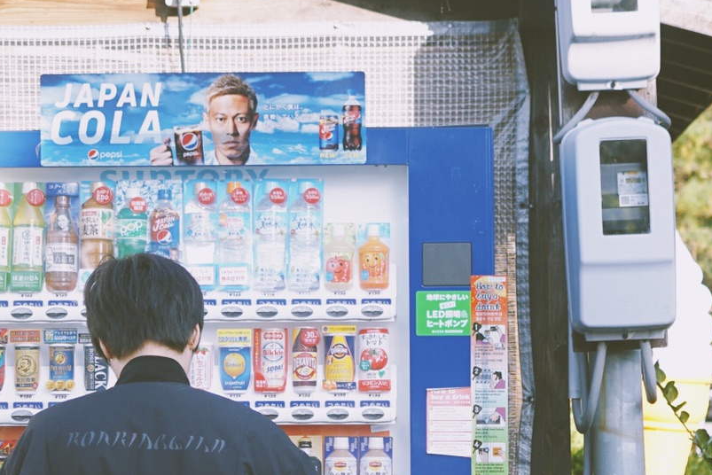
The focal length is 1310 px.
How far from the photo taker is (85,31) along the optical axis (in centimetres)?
395

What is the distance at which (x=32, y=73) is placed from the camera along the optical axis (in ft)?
13.0

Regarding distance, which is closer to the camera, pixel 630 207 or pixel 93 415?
pixel 93 415

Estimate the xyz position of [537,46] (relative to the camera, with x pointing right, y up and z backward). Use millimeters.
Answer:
(548, 574, -3992)

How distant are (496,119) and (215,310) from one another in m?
1.08

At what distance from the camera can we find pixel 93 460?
2.45 metres

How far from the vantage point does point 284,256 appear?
11.7 feet

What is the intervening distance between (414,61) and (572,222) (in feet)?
2.51

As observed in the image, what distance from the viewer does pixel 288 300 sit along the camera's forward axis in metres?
3.41

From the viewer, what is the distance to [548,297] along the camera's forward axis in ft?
12.8

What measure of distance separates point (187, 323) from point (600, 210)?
1.35 m

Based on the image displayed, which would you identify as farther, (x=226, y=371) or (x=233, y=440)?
(x=226, y=371)

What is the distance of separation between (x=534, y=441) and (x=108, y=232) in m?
1.38

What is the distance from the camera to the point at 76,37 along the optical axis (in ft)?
13.0

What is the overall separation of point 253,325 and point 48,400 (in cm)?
58

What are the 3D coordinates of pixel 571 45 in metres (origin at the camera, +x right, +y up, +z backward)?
(0.58, 0.51, -3.56)

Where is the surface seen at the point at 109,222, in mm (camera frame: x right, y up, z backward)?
(-671, 39, -3552)

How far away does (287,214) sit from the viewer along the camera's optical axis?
3598mm

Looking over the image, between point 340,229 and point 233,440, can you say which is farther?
point 340,229

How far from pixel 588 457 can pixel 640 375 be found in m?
0.28

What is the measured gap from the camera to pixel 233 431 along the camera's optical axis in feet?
8.20
